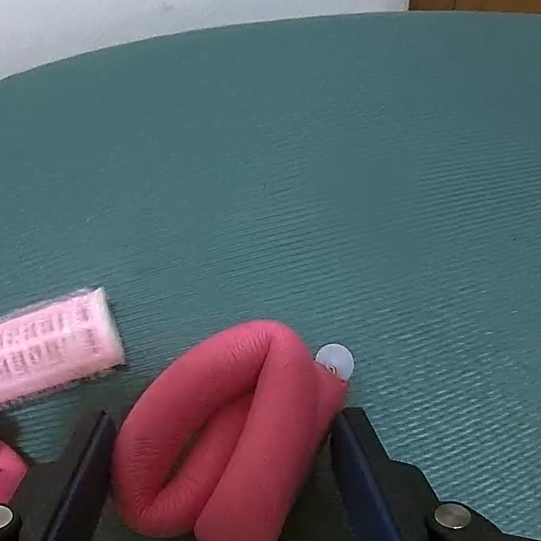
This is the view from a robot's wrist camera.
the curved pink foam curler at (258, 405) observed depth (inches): 4.1
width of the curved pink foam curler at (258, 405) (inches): 1.6
